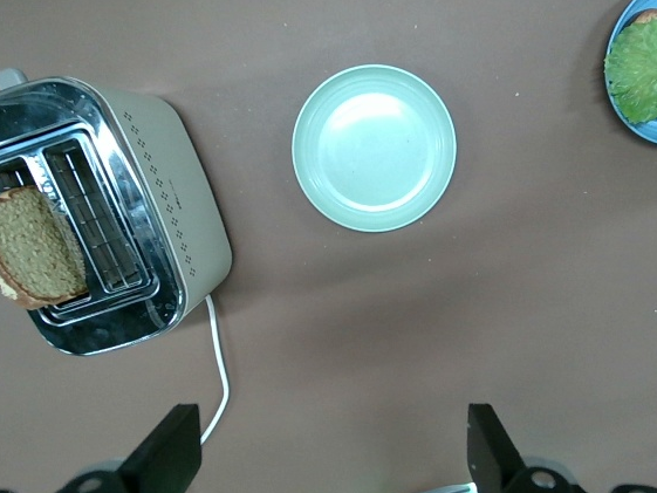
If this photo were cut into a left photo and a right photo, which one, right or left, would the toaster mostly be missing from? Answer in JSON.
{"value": "right"}
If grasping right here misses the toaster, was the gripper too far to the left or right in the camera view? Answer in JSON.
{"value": "right"}
